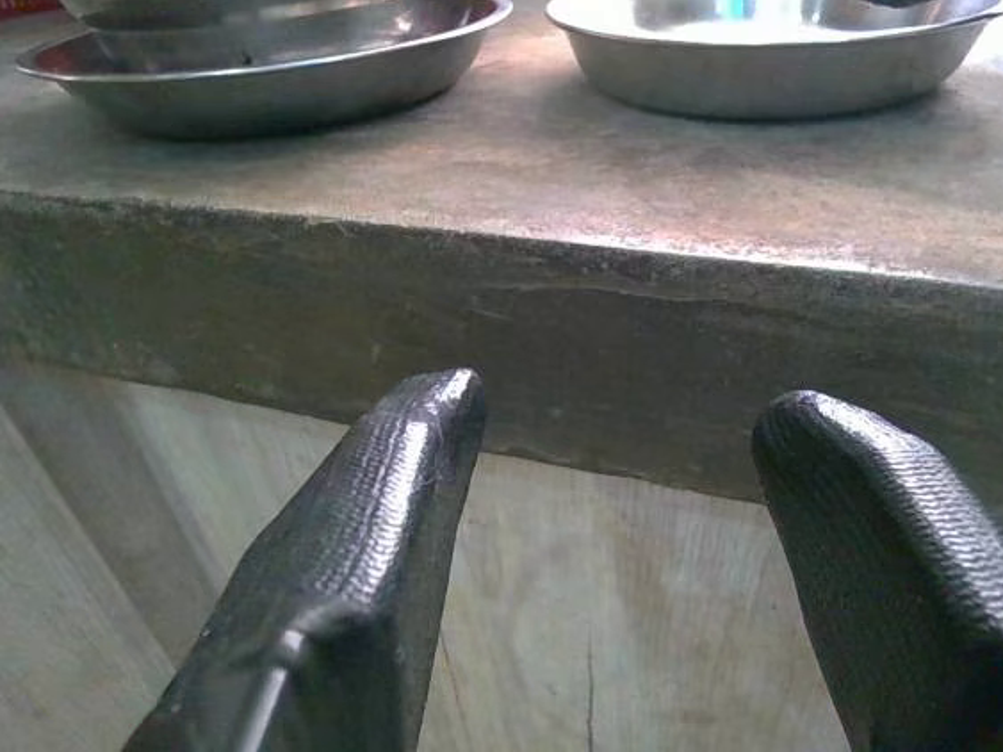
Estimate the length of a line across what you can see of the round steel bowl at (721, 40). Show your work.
Real size ≈ 13.1 cm
Edges: (570, 40), (975, 40)
Apparent size = 975 - 570 = 405 px
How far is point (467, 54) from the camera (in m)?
0.281
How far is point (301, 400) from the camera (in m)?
0.236
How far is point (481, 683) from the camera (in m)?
0.354
